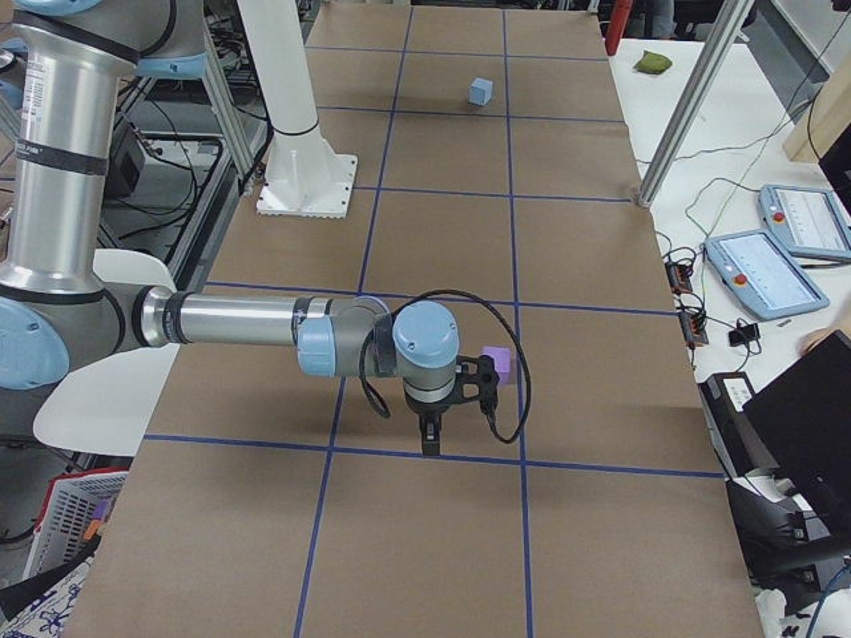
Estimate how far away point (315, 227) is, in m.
1.38
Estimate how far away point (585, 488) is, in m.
0.97
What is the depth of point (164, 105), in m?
3.23
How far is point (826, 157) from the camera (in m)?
1.73
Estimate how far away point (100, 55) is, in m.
0.53
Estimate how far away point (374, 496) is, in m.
0.97
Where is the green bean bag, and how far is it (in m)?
(653, 63), 2.036 m
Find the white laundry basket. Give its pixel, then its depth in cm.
(76, 505), 165.1 cm
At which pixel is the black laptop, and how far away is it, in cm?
(802, 418), 87.3 cm
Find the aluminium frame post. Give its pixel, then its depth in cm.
(729, 23), 101.7 cm
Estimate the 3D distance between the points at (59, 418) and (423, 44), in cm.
182.9
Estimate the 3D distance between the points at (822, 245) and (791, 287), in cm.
22.6
